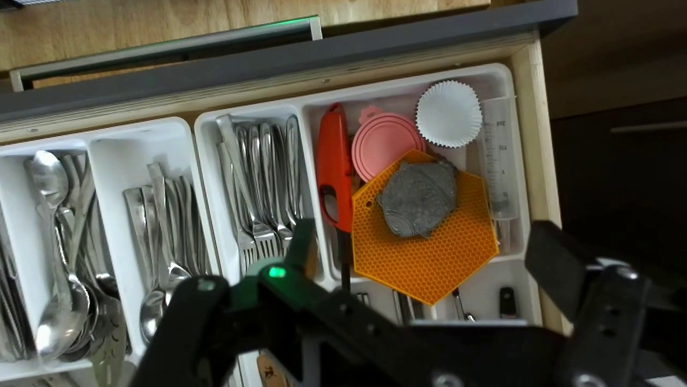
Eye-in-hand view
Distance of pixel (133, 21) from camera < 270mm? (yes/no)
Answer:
No
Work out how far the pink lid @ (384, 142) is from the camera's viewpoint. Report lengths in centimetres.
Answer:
47.6cm
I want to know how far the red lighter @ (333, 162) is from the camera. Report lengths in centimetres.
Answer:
46.2cm
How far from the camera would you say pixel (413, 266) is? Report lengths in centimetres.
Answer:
47.0cm
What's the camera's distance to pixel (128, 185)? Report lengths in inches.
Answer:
20.1in
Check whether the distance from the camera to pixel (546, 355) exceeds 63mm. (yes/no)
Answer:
Yes
